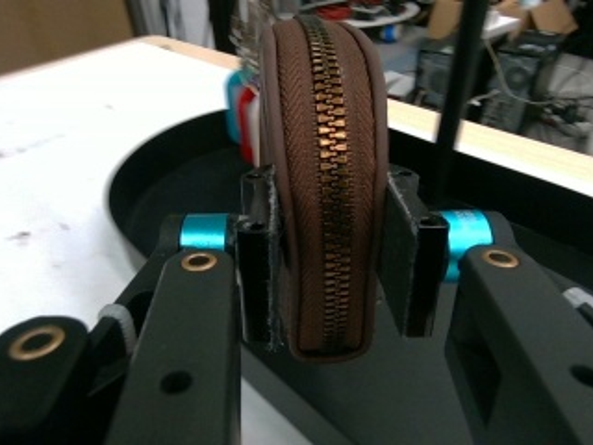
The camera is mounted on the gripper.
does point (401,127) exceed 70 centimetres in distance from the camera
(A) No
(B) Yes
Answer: (A) No
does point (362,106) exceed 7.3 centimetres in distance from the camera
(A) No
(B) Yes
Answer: (B) Yes
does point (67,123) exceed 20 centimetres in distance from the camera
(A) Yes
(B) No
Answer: (A) Yes
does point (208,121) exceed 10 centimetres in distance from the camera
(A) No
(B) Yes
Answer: (B) Yes
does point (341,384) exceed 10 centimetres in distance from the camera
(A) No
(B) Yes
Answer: (B) Yes
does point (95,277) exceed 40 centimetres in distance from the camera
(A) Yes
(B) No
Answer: (B) No
